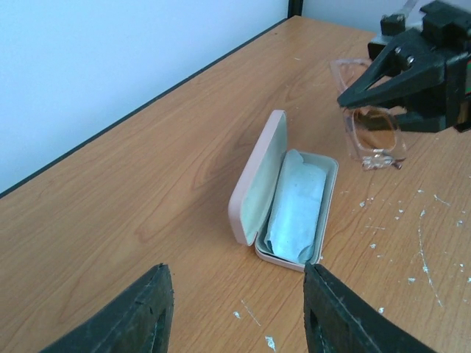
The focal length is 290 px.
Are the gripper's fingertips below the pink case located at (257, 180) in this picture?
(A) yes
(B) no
(A) yes
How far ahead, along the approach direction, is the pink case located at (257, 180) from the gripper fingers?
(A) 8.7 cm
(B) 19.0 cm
(B) 19.0 cm
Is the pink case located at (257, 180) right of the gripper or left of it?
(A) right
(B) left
(A) right
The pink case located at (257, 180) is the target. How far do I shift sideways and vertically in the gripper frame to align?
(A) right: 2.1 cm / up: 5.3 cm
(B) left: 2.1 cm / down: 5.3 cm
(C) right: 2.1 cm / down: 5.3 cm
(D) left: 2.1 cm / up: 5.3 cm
(C) right: 2.1 cm / down: 5.3 cm
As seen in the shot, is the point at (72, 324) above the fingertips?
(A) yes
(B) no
(B) no
